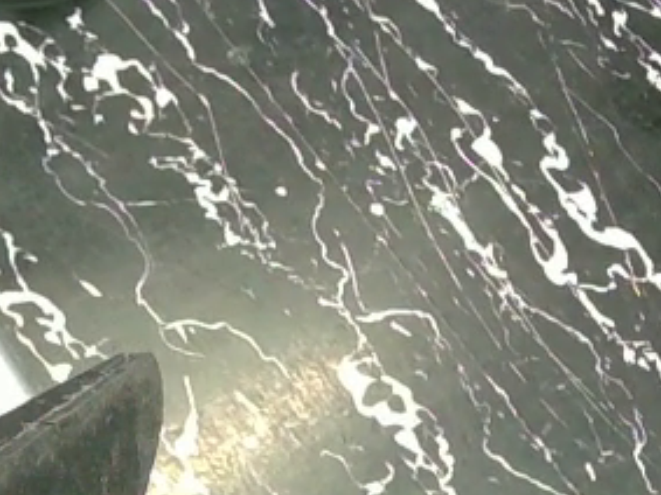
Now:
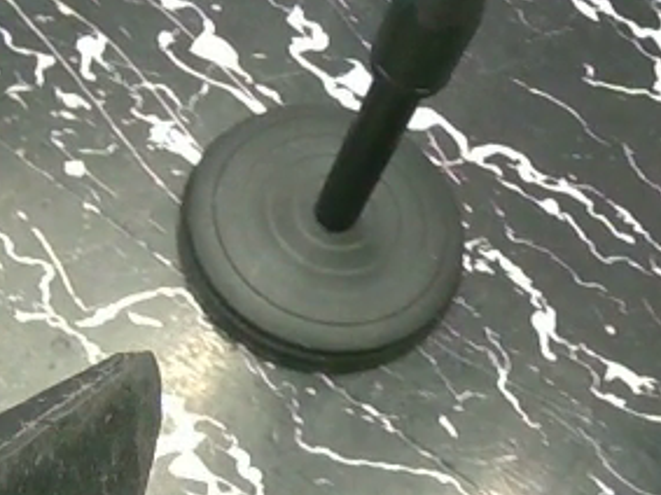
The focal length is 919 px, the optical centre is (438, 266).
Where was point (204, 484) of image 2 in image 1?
[414, 454]
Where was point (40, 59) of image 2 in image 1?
[370, 126]
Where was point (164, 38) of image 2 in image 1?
[455, 133]
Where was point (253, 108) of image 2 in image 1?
[505, 200]
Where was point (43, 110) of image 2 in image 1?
[364, 163]
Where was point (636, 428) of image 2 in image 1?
out of view
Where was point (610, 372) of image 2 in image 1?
out of view
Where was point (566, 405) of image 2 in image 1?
out of view
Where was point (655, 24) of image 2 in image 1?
out of view
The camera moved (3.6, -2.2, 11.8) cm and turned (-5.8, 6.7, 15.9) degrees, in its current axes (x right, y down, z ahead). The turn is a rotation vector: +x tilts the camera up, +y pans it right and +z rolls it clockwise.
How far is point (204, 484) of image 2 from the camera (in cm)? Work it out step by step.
Match in image 1: (414, 454)
Lens distortion: small
Corrected for the turn = (414, 454) rotated by (5.8, -6.7, -15.9) degrees = (348, 375)
Disparity in x = 348 - 204 = 144 px
Pixels from centre = 348 - 438 = -90 px
Depth = (focal length * move right - pixels from centre * move ahead) / disparity = (919 * 3.6 - (-90) * 11.8) / 144 = (3308.4 - (-1062)) / 144 = 4370.4 / 144 = 30.3 cm
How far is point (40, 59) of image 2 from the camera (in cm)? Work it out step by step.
Match in image 1: (370, 126)
Lens distortion: small
Corrected for the turn = (370, 126) rotated by (5.8, -6.7, -15.9) degrees = (209, 67)
Disparity in x = 209 - 40 = 169 px
Pixels from centre = 209 - 438 = -229 px
Depth = (focal length * move right - pixels from centre * move ahead) / disparity = (919 * 3.6 - (-229) * 11.8) / 169 = (3308.4 - (-2702.2)) / 169 = 6010.6 / 169 = 35.6 cm
